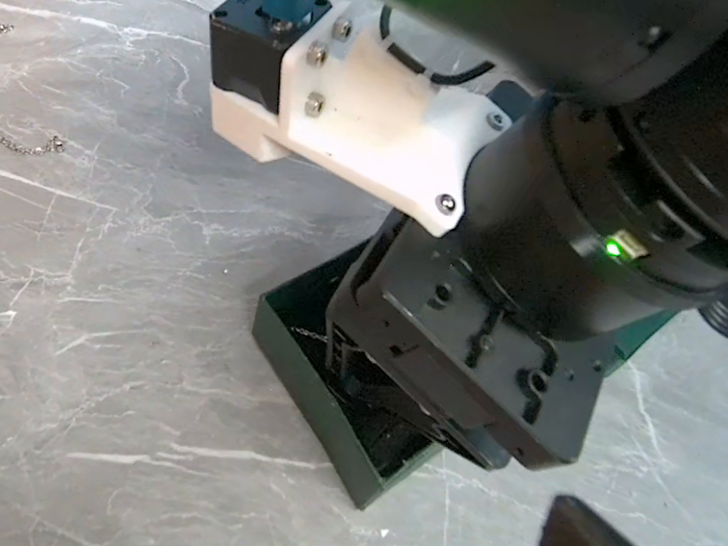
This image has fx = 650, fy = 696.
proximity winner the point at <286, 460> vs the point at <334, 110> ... The point at <334, 110>.
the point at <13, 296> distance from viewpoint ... 275 millimeters.
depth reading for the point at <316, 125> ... 197 millimeters.
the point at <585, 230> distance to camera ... 164 millimeters.
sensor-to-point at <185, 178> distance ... 333 millimeters.
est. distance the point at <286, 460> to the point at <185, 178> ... 144 millimeters.
